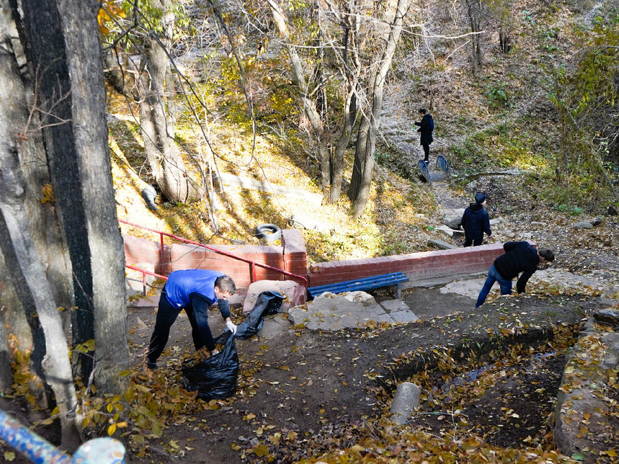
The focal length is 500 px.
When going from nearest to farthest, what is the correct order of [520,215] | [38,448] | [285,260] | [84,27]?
[38,448] < [84,27] < [285,260] < [520,215]

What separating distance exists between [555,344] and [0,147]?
6551 millimetres

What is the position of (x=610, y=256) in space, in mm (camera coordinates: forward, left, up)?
(9909, -6217, -497)

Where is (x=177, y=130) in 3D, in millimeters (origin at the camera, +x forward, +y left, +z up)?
(13697, 3578, 2765)

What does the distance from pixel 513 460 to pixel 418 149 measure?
1503 cm

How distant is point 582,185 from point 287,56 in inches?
347

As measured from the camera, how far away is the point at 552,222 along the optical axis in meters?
12.7

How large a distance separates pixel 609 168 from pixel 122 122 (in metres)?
13.4

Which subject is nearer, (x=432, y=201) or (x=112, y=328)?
(x=112, y=328)

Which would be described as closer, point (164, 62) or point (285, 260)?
point (285, 260)

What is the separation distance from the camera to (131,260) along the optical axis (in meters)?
8.47

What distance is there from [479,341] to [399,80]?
54.9 ft

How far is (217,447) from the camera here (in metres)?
4.44

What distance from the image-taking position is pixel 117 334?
3758 mm

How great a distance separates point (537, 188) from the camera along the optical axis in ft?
50.2

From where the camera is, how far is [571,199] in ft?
44.6

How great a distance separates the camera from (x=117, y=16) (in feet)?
15.8

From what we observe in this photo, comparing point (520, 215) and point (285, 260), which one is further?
point (520, 215)

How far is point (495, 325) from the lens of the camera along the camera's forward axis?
21.6ft

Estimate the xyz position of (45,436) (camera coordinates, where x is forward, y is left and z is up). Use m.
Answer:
(3.82, 1.97, -1.52)

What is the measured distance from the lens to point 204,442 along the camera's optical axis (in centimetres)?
449

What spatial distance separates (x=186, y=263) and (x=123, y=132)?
20.5 feet

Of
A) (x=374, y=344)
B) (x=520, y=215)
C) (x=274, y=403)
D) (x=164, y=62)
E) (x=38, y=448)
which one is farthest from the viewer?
(x=520, y=215)
